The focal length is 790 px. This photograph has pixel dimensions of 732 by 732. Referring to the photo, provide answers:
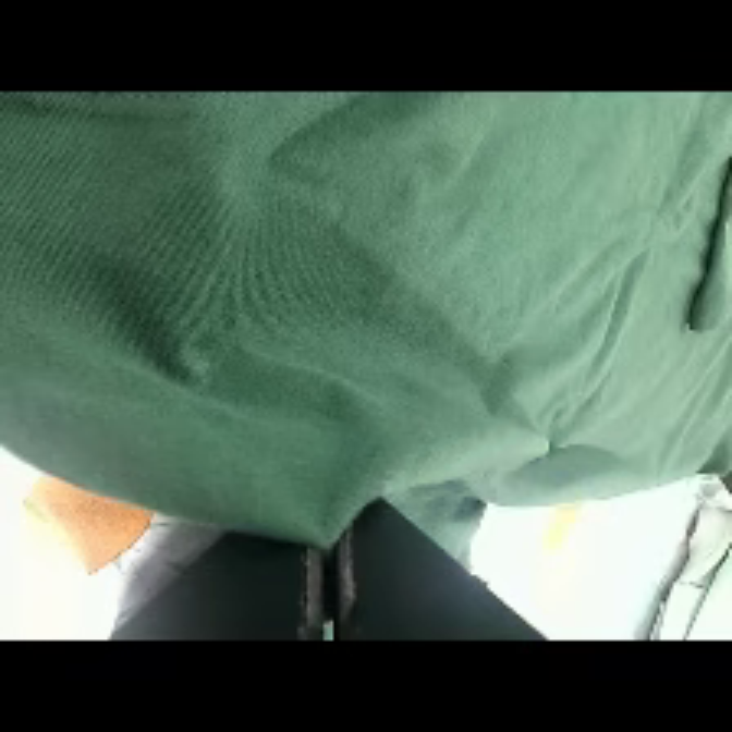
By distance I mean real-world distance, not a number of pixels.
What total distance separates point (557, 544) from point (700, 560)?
1.023 feet

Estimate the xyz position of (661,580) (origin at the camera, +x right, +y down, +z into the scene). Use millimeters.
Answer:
(259, 163, 634)

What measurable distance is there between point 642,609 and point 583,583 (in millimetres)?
163

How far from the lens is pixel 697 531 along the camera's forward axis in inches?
25.57

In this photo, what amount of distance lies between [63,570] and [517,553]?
0.264 meters

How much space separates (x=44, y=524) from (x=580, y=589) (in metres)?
0.394

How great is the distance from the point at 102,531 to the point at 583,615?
411 millimetres

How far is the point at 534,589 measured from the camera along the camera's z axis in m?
0.437

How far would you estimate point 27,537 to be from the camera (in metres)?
0.185

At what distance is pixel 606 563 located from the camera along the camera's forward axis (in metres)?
0.516

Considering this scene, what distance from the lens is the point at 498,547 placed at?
0.380m

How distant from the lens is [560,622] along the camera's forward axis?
0.493m

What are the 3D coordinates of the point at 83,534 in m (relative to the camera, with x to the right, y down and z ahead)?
(-0.065, 0.039, 0.197)

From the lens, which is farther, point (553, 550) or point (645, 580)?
point (645, 580)

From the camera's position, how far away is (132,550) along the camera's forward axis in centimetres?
20.8

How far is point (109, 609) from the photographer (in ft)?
0.696

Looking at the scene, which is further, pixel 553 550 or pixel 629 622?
pixel 629 622

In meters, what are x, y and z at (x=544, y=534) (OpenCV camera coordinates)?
(0.108, 0.083, 0.416)

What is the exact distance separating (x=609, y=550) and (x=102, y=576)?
15.29 inches

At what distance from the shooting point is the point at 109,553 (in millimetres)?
202
